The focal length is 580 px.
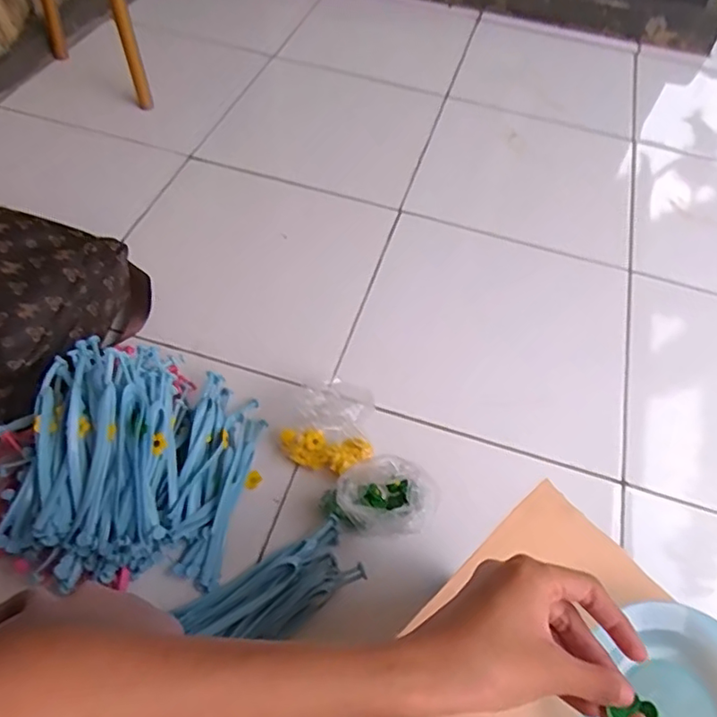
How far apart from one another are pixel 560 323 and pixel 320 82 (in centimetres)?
75.9

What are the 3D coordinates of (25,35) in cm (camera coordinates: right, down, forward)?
(-60.3, -58.5, 104.8)

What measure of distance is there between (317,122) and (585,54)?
0.63m

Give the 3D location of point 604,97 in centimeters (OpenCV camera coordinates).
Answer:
(54.7, -57.8, 128.5)

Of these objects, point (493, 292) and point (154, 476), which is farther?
point (493, 292)

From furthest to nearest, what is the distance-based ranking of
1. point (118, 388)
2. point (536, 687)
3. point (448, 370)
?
point (448, 370) > point (118, 388) > point (536, 687)

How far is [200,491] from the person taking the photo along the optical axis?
2.124 ft

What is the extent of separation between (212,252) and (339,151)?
1.664 ft

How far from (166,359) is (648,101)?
4.591 feet

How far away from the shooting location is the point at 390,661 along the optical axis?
0.25 metres

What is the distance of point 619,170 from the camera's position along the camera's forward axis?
4.193 ft

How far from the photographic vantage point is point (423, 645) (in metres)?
0.26

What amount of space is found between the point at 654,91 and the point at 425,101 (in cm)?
60.2

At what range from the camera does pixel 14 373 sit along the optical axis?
0.63 m

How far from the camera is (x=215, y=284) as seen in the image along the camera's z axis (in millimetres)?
921

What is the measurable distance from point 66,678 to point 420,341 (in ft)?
2.28

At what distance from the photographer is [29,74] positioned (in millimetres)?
1073

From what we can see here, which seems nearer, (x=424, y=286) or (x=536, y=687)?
(x=536, y=687)

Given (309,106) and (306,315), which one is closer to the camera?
(306,315)

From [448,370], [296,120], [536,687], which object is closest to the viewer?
[536,687]

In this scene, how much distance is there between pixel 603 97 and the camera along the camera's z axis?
4.222 ft

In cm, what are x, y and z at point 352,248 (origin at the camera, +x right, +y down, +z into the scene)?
(-0.9, -17.0, 90.0)

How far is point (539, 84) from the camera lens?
1.32m
